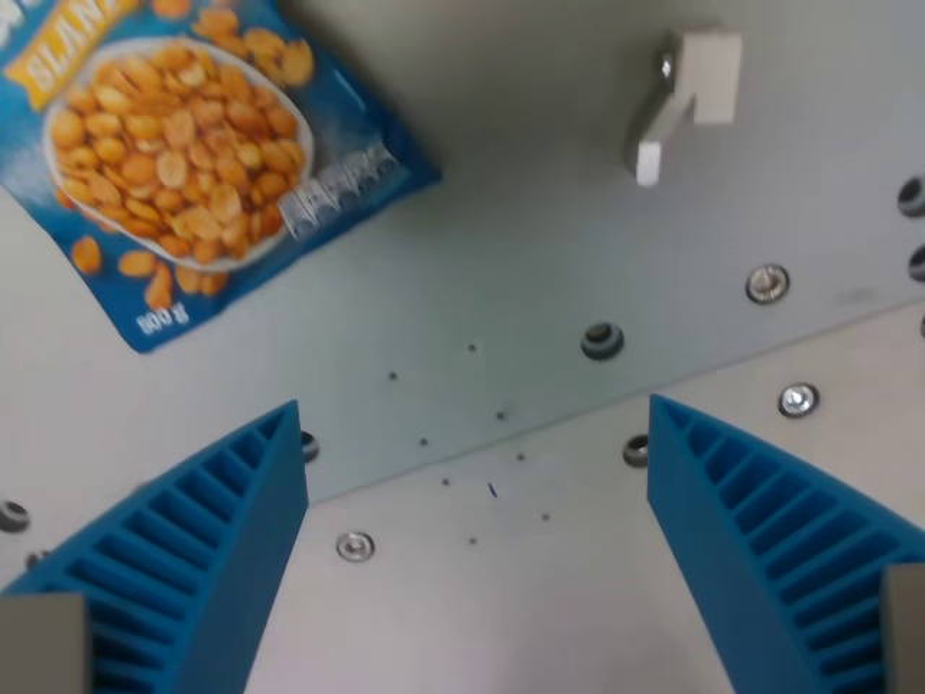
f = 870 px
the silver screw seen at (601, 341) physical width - 18 millimeters
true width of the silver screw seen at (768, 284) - 18 millimeters
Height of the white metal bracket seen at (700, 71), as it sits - 22 millimeters
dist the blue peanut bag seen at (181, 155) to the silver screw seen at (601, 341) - 181 millimeters
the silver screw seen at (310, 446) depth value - 390 millimeters
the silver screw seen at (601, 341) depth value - 370 millimeters
